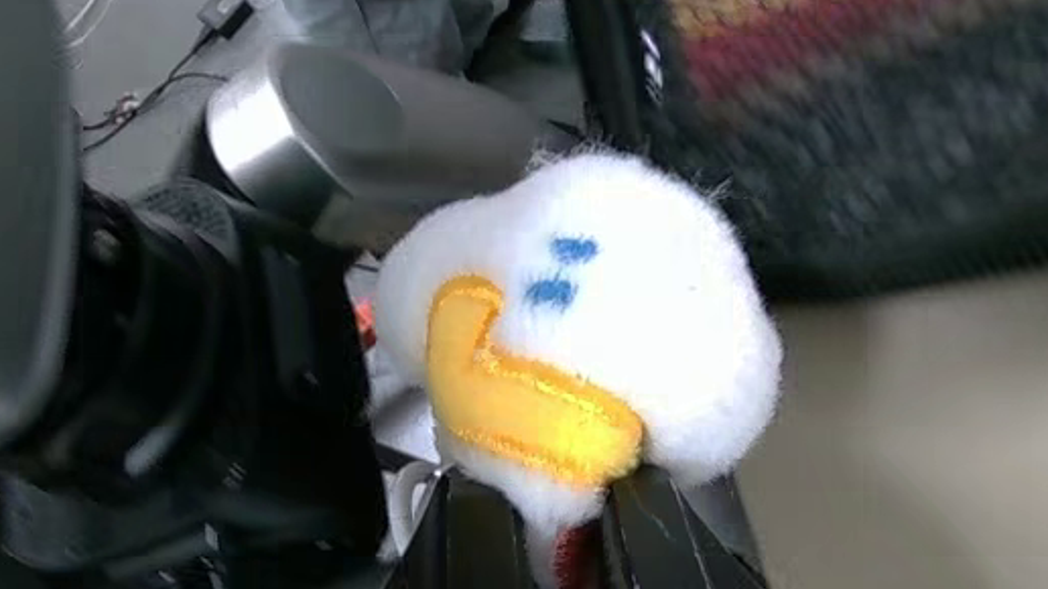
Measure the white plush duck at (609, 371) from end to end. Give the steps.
Actual span ≈ 4.2 cm
Opposite edges: (478, 197), (695, 484)
Apparent span = √((695 − 478)² + (484 − 197)²) = 360 px
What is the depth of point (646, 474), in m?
0.08
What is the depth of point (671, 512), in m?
0.08
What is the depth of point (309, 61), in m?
0.28
